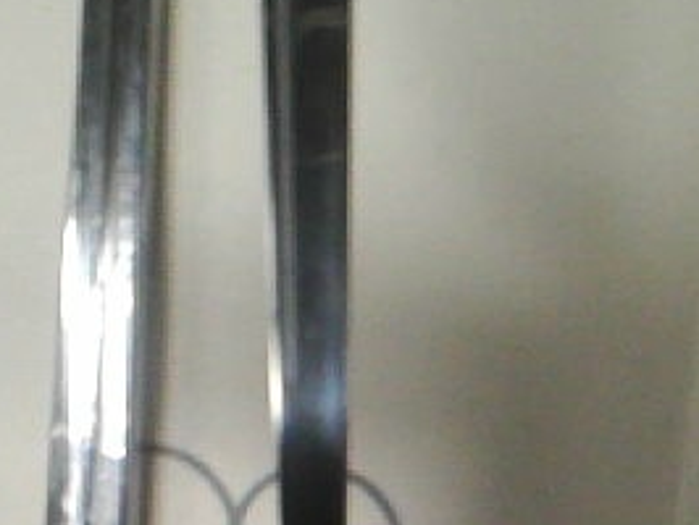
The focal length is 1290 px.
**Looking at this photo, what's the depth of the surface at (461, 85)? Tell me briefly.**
Somewhere near 15.2cm.

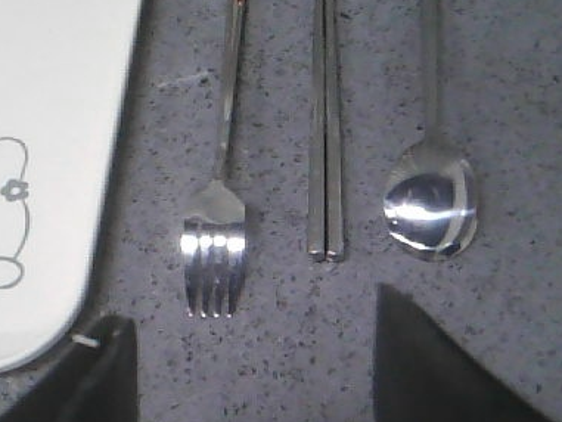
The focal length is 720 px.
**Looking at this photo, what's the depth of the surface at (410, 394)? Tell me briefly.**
Somewhere near 9.6cm.

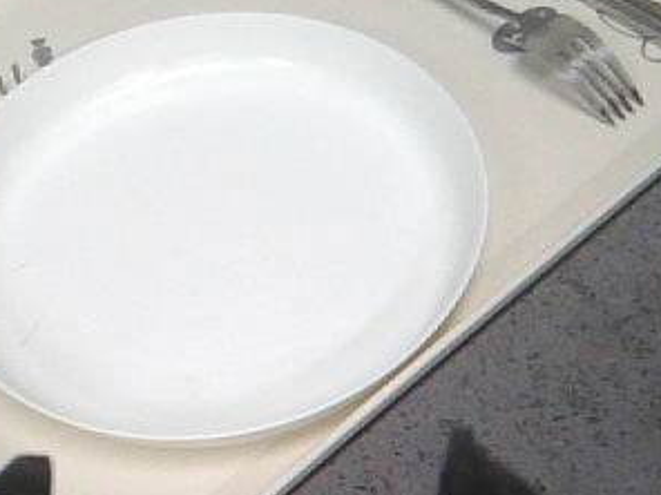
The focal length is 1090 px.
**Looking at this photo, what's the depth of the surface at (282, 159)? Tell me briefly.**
Somewhere near 38.8cm.

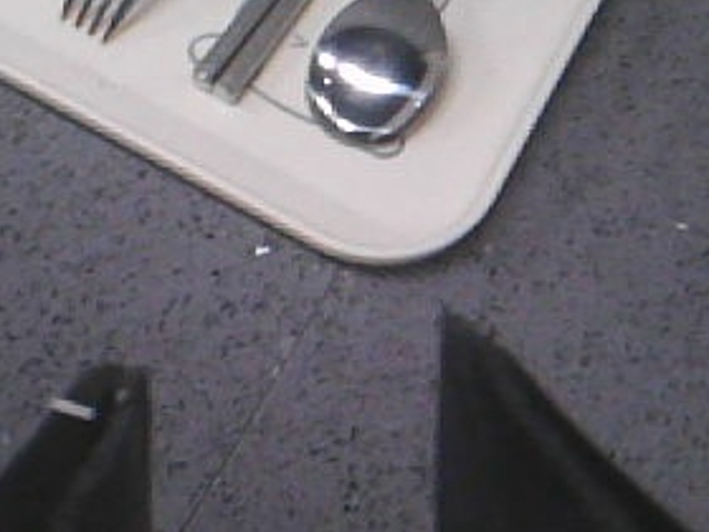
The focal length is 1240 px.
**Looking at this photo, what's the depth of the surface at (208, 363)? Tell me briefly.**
Somewhere near 31.8cm.

